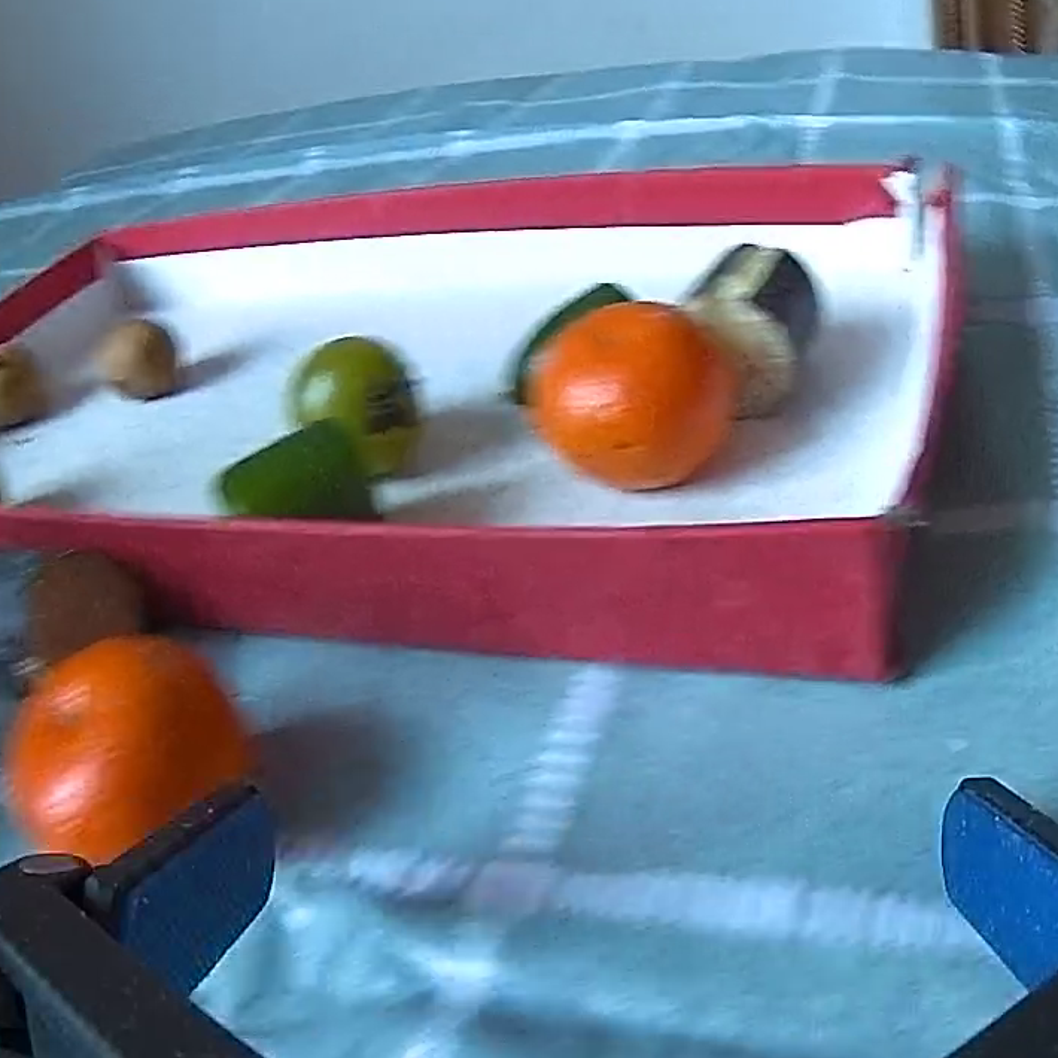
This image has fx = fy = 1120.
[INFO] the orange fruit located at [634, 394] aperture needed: 4 cm
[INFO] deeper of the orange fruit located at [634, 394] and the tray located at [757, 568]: the orange fruit
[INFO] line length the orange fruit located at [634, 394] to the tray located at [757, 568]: 7 cm
